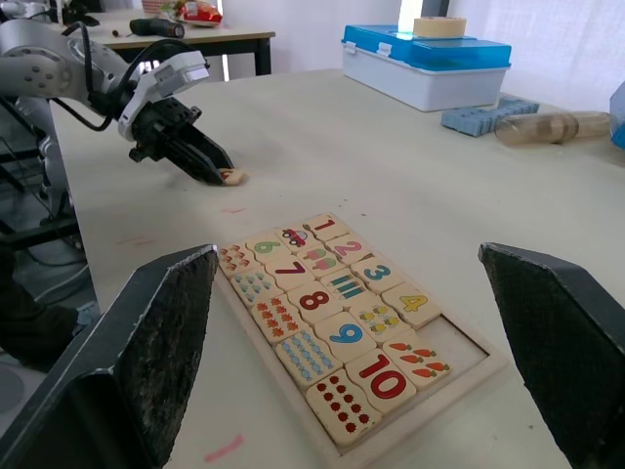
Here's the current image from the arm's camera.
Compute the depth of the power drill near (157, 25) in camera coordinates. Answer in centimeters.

Roughly 128.1cm from the viewpoint.

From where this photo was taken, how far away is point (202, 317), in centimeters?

The depth is 9.1cm.

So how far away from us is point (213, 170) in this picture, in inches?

Approximately 16.2in.

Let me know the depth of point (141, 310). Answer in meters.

It's about 0.064m away.

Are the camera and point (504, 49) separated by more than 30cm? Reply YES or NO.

YES

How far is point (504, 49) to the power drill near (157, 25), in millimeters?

My estimate is 1142mm.

